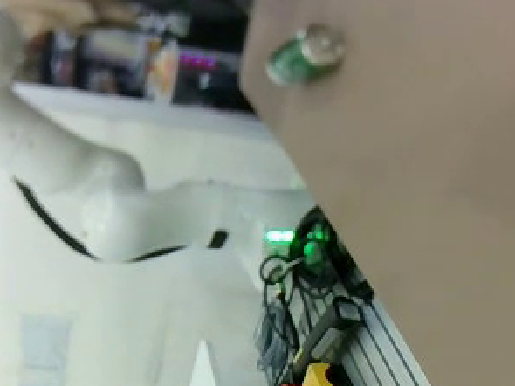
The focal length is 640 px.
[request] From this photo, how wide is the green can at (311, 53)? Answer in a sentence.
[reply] The green can at (311, 53) is roughly 5.6 cm across.
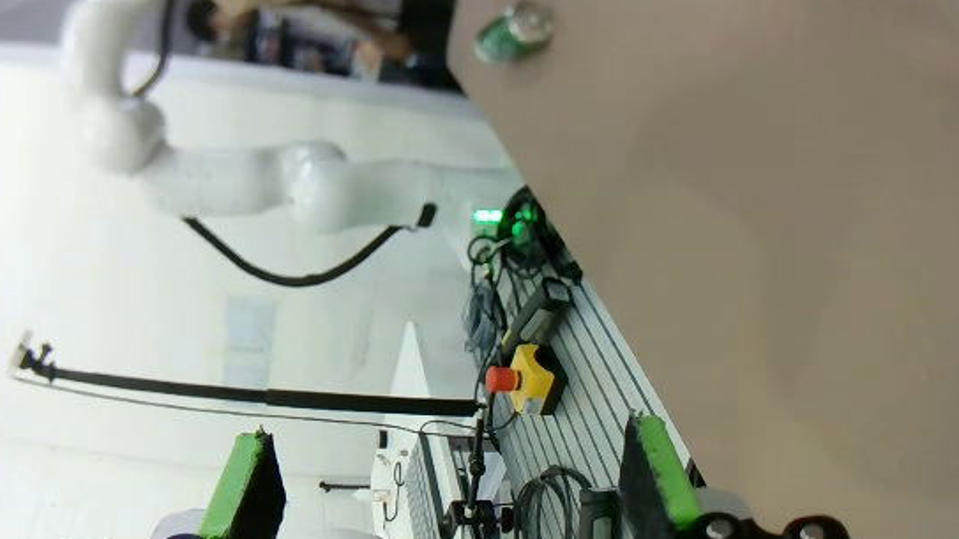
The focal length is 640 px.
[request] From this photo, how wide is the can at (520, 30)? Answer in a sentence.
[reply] The can at (520, 30) is roughly 5.5 cm across.
